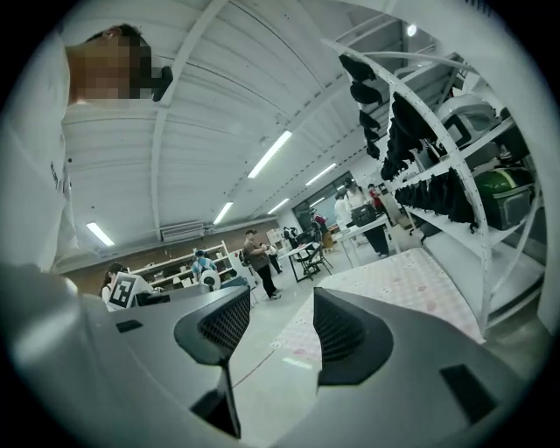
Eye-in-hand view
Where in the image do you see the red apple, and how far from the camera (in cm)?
I don't see any red apple in this image.

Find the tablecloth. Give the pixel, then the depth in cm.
x=395, y=281, 48 centimeters

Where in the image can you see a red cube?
There isn't a red cube in this view.

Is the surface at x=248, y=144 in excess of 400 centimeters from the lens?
No

